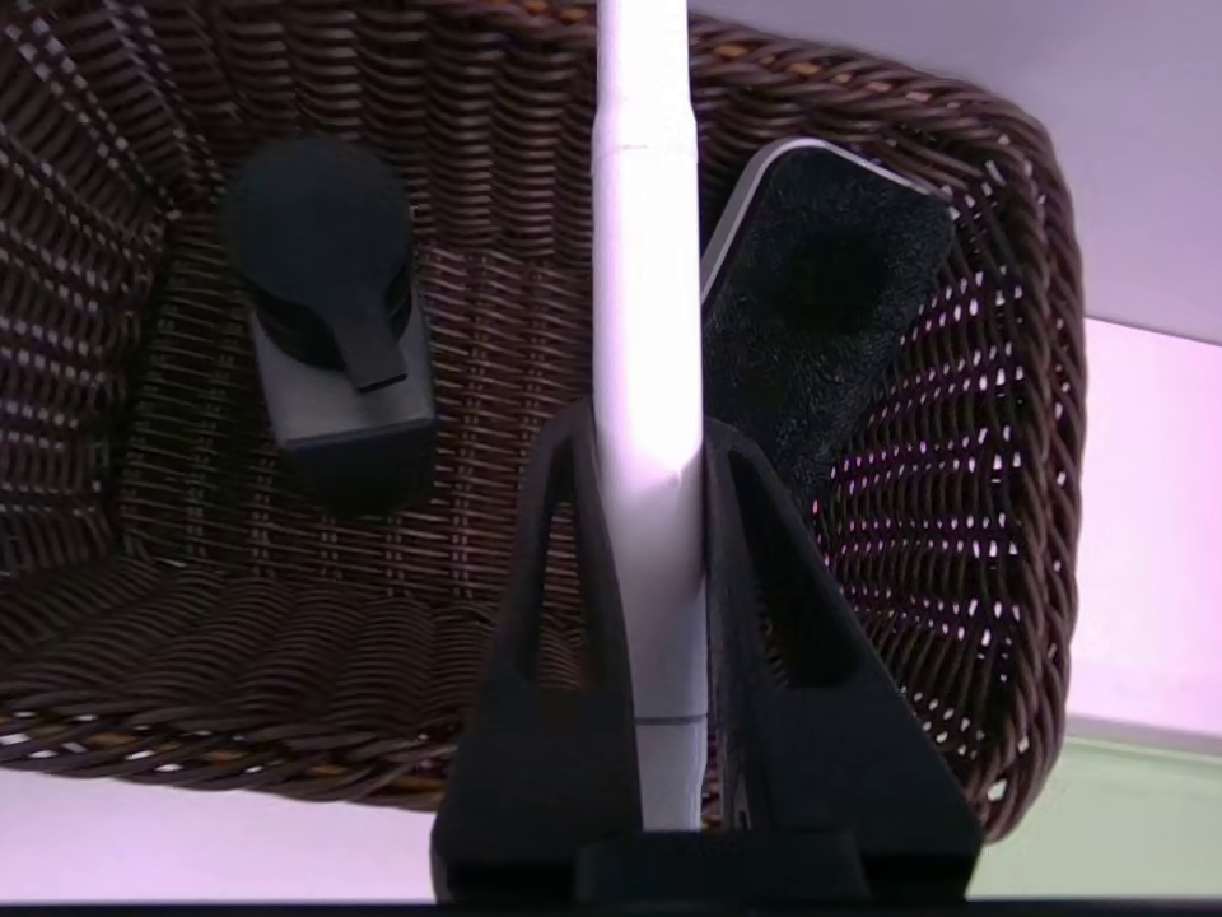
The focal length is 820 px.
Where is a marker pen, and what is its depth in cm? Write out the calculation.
Position in the image: (648, 320)
Opposite edges: (594, 416), (701, 413)
Apparent size = √((701 − 594)² + (416 − 413)²) = 107 px
Physical size ≈ 2.0 cm
Depth = focal length × physical size ÷ apparent size = 820 × 2.0 ÷ 107 = 15.3 cm
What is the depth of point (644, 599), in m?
0.148
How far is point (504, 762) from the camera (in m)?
0.097
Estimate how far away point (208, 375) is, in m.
0.275
